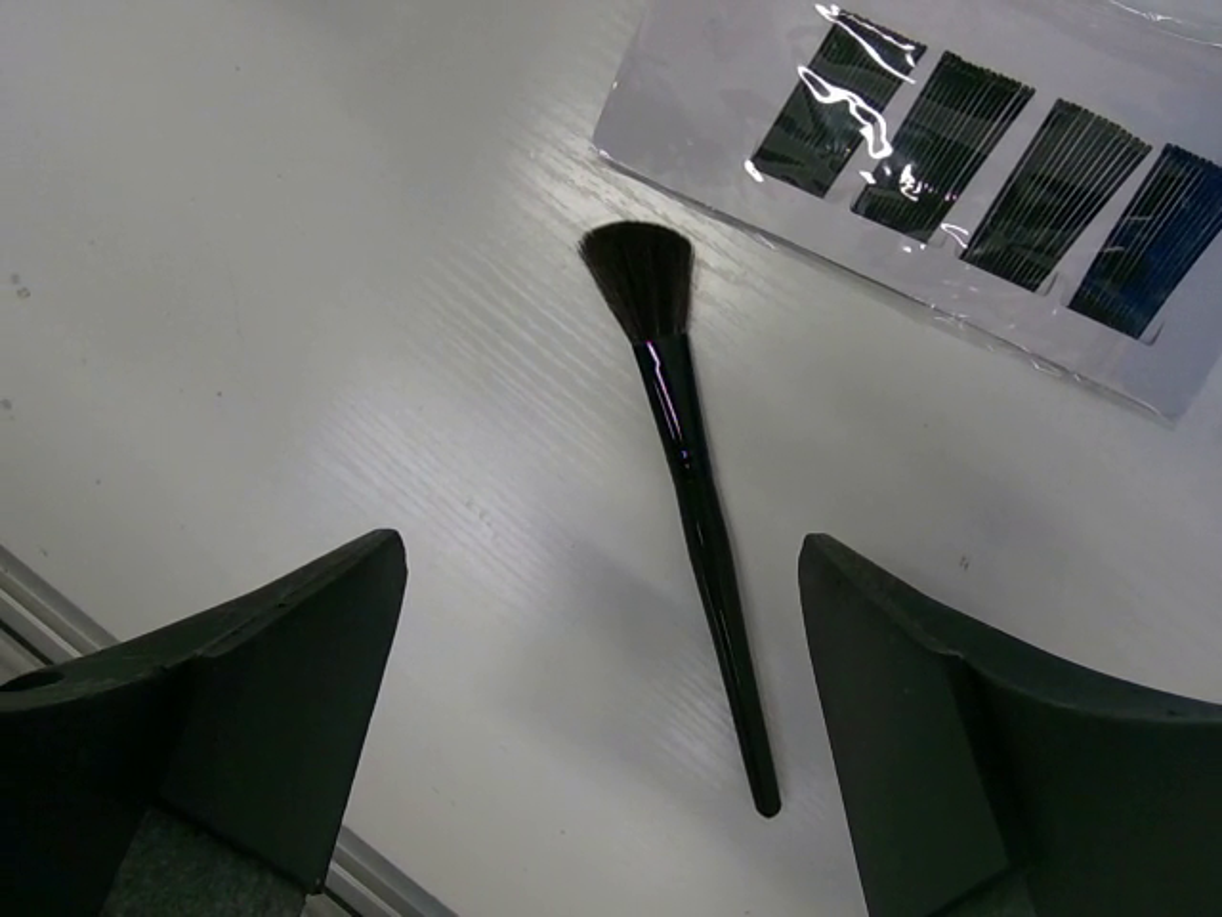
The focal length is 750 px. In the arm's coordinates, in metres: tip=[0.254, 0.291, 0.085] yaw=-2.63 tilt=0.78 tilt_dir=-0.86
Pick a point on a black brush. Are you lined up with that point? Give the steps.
Black brush: pixel (688, 497)
Going straight down, the gripper lands at: (653, 493)
Offset right in the image ≈ 0.010 m
Offset up in the image ≈ 0.000 m
Image right, in the arm's axes = (cos(yaw), sin(yaw)) = (cos(-2.63), sin(-2.63)) = (-0.872, -0.490)
Image up, in the arm's axes = (-sin(yaw), cos(yaw)) = (0.490, -0.872)
Move = offset right × image right + offset up × image up = 0.010 × (-0.872, -0.490) + 0.000 × (0.490, -0.872) = (-0.009, -0.005) m
Target = tip + move = (0.254, 0.291) + (-0.009, -0.005) = (0.245, 0.286) m
Distance to move = √((-0.009)² + (-0.005)²) = 0.010 m
Lined up (within 0.02 m)? 0.010 < 0.02, so yes
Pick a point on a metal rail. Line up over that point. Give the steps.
Metal rail: pixel (39, 593)
Going straight down, the gripper lands at: (653, 493)
Offset right in the image ≈ -0.217 m
Offset up in the image ≈ -0.043 m
Image right, in the arm's axes = (cos(yaw), sin(yaw)) = (cos(-2.63), sin(-2.63)) = (-0.872, -0.490)
Image up, in the arm's axes = (-sin(yaw), cos(yaw)) = (0.490, -0.872)
Move = offset right × image right + offset up × image up = -0.217 × (-0.872, -0.490) + (-0.043) × (0.490, -0.872) = (0.168, 0.144) m
Target = tip + move = (0.254, 0.291) + (0.168, 0.144) = (0.422, 0.435) m
Distance to move = √(0.168² + 0.144²) = 0.221 m
Lined up before moving (within 0.02 m)? 0.221 ≥ 0.02, so no
